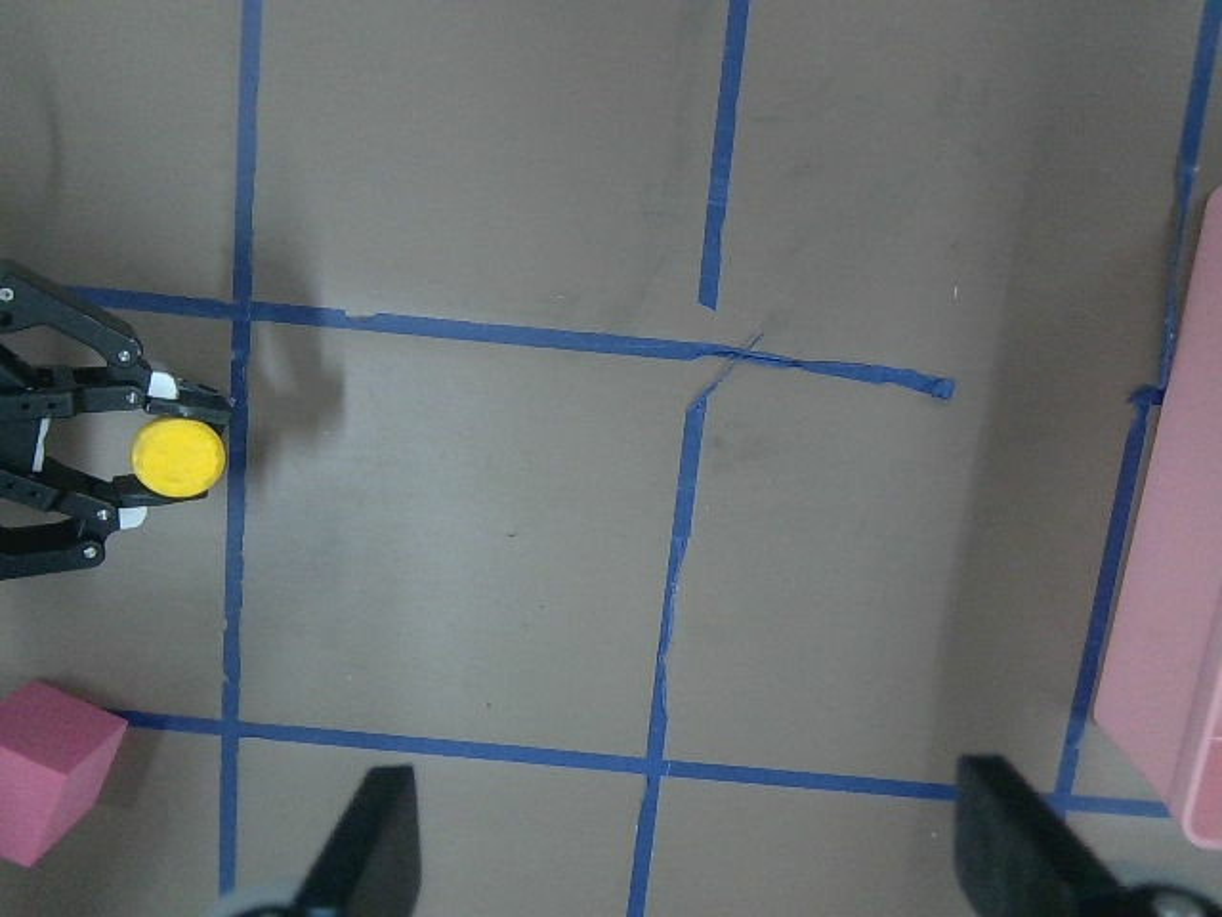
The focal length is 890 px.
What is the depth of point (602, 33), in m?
0.440
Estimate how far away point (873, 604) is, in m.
0.489
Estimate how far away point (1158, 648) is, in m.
0.443
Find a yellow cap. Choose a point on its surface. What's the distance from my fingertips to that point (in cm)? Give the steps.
Where the fingertips would meet: at (681, 781), depth ≈ 16.0 cm
Yellow cap: at (176, 453), depth ≈ 39.9 cm
Ahead = object depth − fingertip depth = 39.9 − 16.0 = 23.9 cm
Right of the fingertips ≈ -20.9 cm
Down from the fingertips ≈ -6.1 cm
Straight-line distance = √(ahead² + right² + down²) = √(23.9² + (-20.9)² + (-6.1)²) = 32.3 cm
